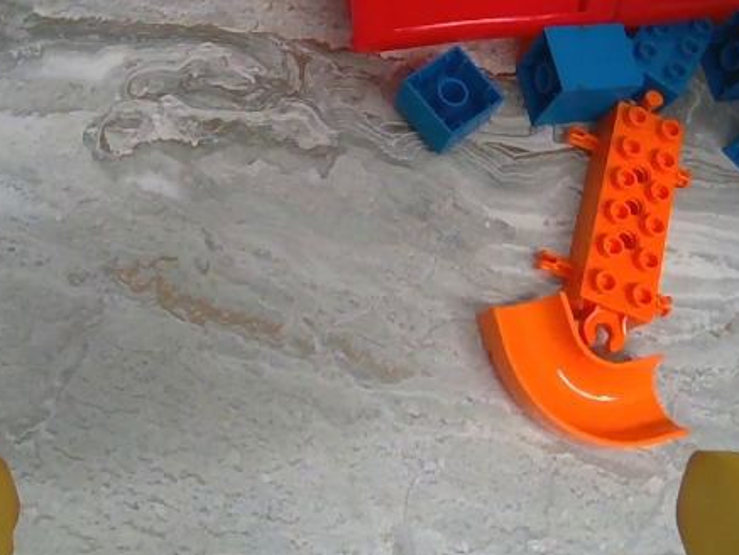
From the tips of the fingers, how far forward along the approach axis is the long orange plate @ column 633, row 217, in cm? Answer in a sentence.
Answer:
Ignoring sideways offset, the long orange plate @ column 633, row 217 is ahead of the fingertips along the gripper's axis by 18.7cm.
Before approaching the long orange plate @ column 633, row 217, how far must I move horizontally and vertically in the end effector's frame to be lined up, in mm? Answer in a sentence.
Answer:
To center the long orange plate @ column 633, row 217 on the tool axis, the gripper moves 122mm to the right and 38mm down.
